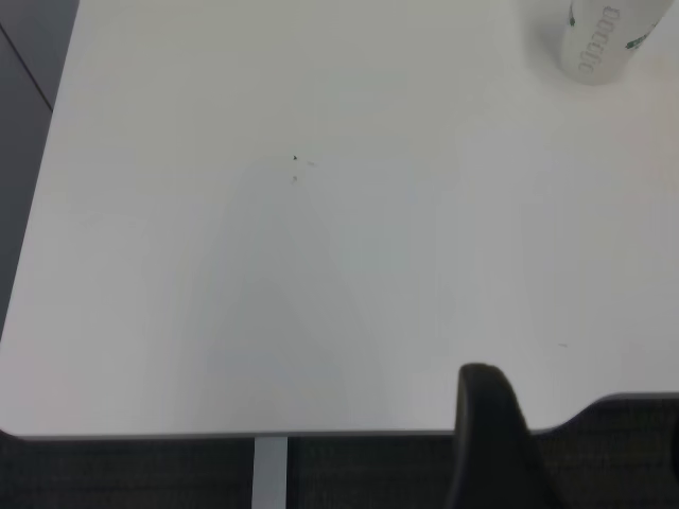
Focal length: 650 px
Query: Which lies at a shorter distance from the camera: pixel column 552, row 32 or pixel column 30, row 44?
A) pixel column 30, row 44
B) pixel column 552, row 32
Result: B
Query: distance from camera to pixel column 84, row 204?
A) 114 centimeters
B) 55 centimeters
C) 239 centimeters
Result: B
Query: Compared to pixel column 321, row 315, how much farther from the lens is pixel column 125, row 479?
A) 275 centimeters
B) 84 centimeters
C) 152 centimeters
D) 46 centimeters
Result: B
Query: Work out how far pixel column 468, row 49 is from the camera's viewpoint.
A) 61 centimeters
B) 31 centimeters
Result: A
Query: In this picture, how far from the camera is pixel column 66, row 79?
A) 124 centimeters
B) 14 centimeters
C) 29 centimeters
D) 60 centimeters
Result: D
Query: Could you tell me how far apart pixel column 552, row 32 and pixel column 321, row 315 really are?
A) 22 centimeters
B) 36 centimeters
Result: B
